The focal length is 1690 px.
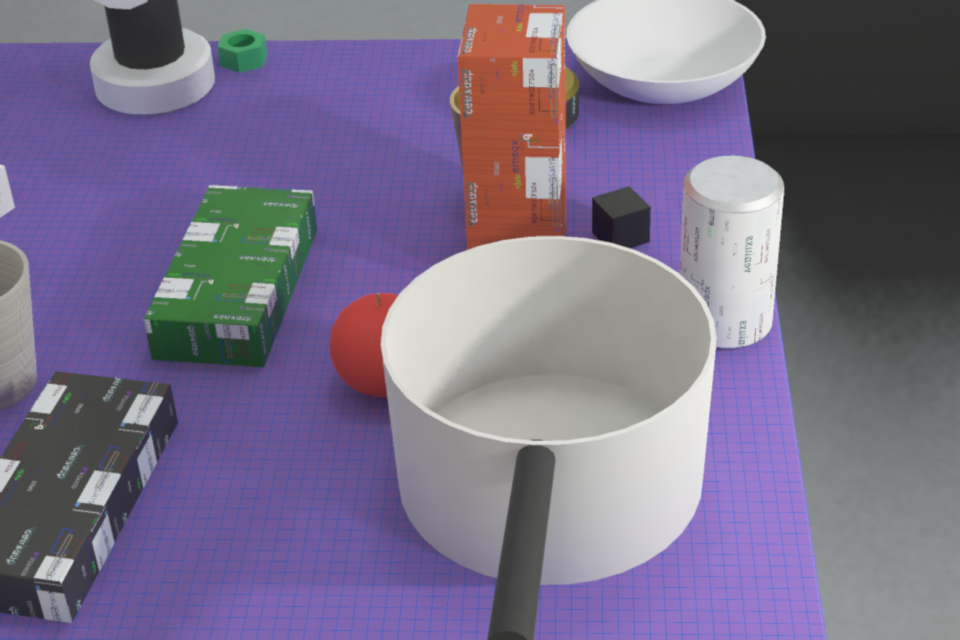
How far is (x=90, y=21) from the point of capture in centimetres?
340.5

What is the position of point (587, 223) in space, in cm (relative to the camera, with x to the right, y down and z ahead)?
(8.3, -7.4, 130.3)

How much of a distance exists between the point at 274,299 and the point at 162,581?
0.814ft

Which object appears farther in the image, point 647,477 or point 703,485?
point 703,485

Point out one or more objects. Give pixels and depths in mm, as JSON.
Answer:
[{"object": "box", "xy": [74, 486], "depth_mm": 1038}, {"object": "bowl", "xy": [665, 46], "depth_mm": 1503}]

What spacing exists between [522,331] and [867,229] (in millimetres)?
1721

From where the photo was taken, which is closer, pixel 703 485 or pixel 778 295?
pixel 703 485

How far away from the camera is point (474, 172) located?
3.875 ft

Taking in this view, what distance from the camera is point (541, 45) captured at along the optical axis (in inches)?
44.60

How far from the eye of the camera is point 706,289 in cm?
114.5

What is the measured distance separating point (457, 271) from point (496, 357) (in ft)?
0.27

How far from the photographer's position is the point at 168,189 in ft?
4.47

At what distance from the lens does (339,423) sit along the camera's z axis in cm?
112.9

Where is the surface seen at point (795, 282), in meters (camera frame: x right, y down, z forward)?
(0.491, -0.058, 2.633)

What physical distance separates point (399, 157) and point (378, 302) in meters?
0.30

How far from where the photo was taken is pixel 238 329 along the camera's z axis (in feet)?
3.80

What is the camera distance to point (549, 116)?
1147mm

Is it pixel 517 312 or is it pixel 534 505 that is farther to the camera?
pixel 517 312
